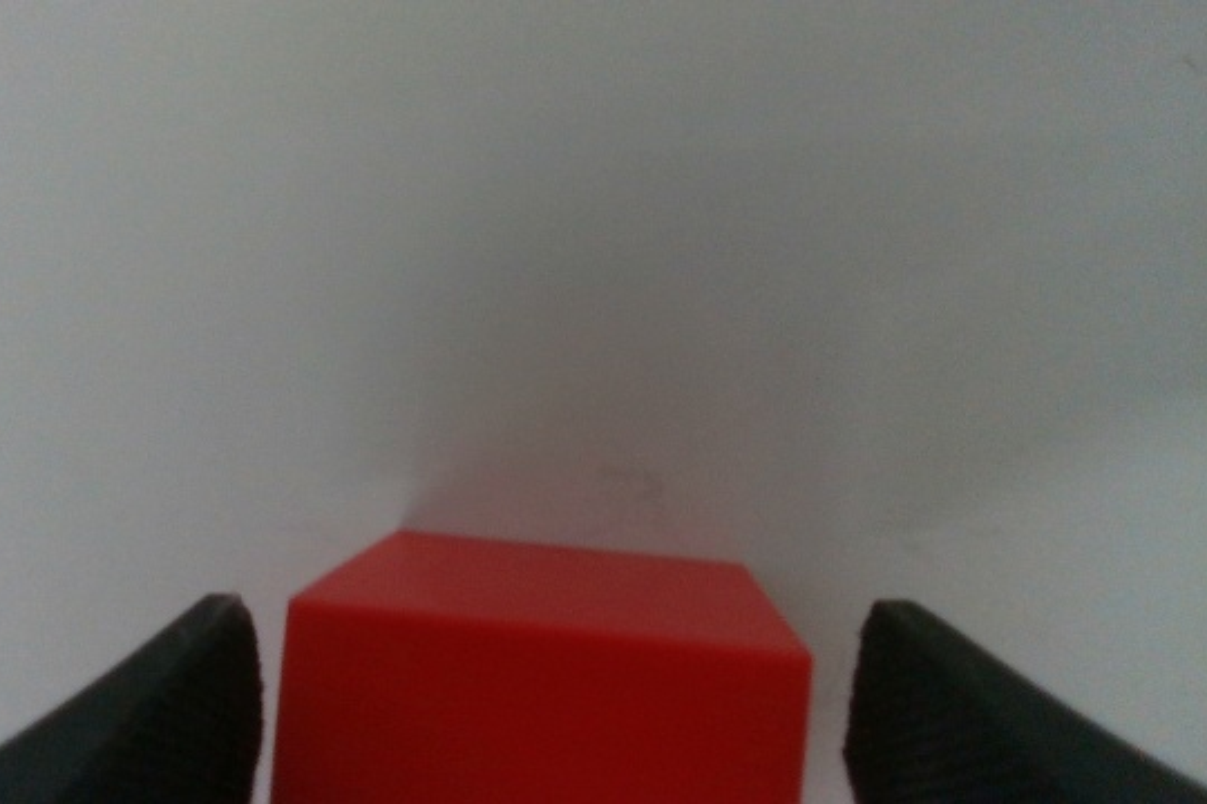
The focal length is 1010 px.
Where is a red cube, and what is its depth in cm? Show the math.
Pixel: (512, 671)
Edge pixels: (284, 667), (810, 667)
Apparent size = 810 - 284 = 526 px
Actual size: about 5.2 cm
Distance = focal length * actual size / apparent size = 1010 * 5.2 / 526 = 10.0 cm
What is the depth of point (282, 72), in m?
0.16
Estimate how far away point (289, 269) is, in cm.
15.5
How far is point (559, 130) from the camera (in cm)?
15.1
